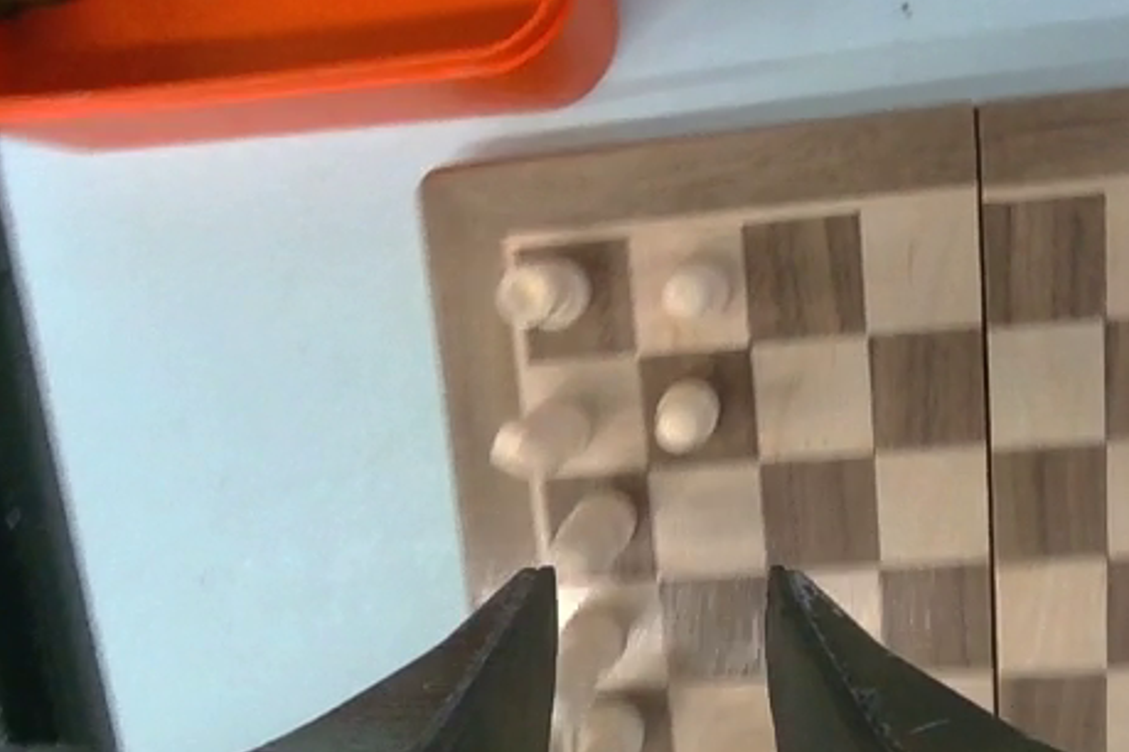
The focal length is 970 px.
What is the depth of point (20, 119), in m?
0.238
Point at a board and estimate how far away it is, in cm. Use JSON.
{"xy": [1090, 421], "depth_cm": 24.2}
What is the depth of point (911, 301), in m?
0.242
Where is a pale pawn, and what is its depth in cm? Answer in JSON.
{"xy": [544, 293], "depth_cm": 22.4}
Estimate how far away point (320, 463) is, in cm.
29.8
